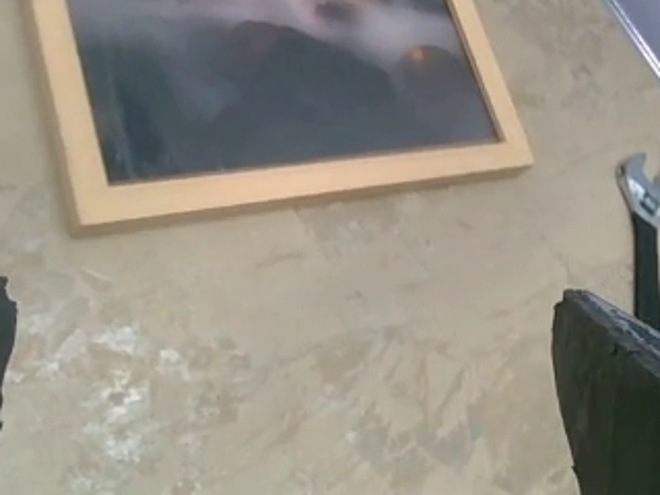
Q: What's the distance to pixel (595, 180) from the camera position? Tell me briefly.
A: 69.6cm.
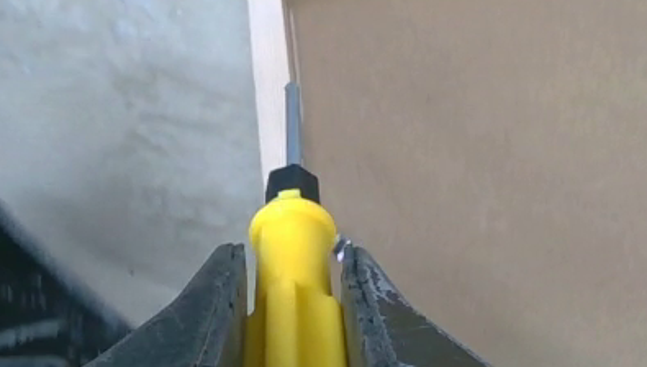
Q: What's the distance to pixel (639, 353) from the camera position? Tell me briefly.
A: 23.9cm.
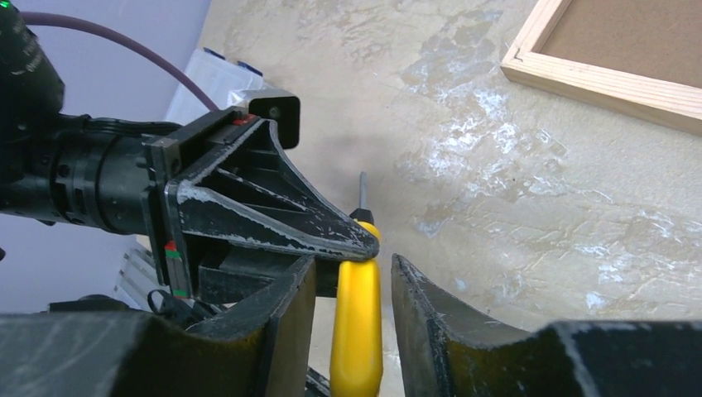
Q: What's the distance to pixel (330, 69) from the camera position? Tell me briefly.
A: 38.1cm.
